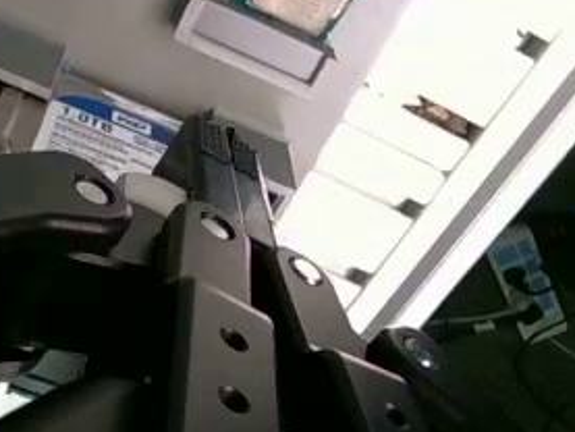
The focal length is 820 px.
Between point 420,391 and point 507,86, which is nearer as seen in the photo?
point 420,391

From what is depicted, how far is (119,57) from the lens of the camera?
304 mm

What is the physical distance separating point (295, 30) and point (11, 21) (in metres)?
0.105

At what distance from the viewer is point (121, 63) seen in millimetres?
305

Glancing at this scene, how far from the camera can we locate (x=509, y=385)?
4.946 feet

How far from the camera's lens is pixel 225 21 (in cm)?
29.5

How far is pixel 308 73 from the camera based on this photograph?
0.307 m

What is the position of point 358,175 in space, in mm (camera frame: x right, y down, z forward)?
(28, -17, 351)

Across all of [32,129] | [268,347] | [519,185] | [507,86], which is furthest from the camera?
[519,185]

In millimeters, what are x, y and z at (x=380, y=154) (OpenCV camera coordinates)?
(37, -25, 347)

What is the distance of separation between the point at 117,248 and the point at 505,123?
0.259 meters

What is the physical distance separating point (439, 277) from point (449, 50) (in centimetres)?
10.4

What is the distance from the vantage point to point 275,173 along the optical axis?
30.3 centimetres

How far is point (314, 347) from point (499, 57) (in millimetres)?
244

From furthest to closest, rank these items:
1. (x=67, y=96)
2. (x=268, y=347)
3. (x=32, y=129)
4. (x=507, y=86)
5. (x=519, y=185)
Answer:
(x=519, y=185), (x=507, y=86), (x=67, y=96), (x=32, y=129), (x=268, y=347)

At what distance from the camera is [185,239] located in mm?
115

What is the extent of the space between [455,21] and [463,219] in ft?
0.289

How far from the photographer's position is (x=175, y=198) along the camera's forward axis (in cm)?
14.0

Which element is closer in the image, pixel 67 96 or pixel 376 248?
pixel 67 96

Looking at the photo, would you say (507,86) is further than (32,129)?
Yes

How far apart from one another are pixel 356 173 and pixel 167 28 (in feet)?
0.333

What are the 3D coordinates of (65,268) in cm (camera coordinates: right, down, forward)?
(-2.9, 0.7, 10.6)

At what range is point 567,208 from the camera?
1.310m
